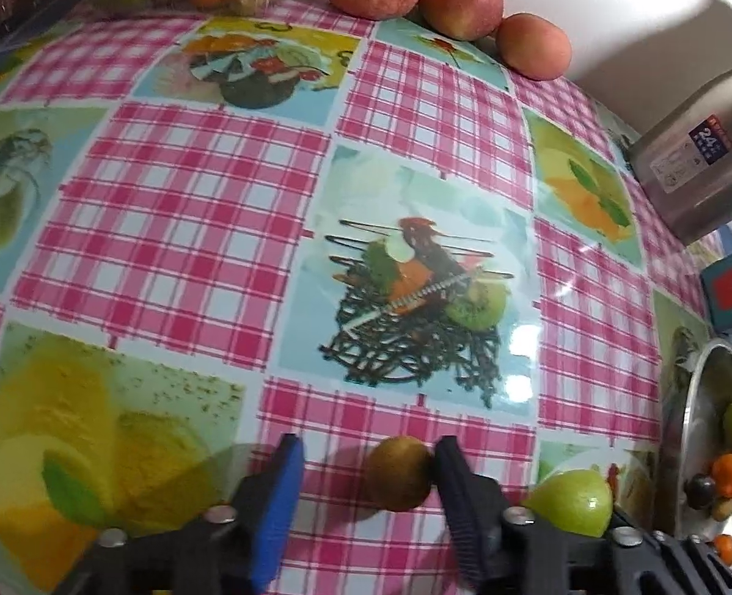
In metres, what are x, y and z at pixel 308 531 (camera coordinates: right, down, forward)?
(-0.020, 0.081, 0.112)

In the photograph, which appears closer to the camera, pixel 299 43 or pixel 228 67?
pixel 228 67

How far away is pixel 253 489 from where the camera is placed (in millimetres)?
79

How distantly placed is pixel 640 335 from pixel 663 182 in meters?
0.18

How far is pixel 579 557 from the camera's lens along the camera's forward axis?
0.06 meters

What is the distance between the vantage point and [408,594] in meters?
0.11

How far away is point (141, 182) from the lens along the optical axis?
0.467 ft

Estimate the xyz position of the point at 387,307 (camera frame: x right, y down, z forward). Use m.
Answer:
(0.009, 0.004, 0.153)

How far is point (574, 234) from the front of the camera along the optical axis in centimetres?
21.1

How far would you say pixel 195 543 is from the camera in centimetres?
5.7

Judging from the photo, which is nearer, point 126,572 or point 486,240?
point 126,572

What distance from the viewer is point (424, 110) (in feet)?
0.68

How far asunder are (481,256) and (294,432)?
0.392 ft

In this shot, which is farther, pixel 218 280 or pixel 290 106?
pixel 290 106

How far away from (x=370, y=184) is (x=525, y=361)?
111mm

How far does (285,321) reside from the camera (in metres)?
0.14

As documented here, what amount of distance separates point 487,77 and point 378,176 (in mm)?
172

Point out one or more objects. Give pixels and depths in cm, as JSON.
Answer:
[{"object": "small brownish fruit", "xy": [399, 480], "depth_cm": 10.8}]
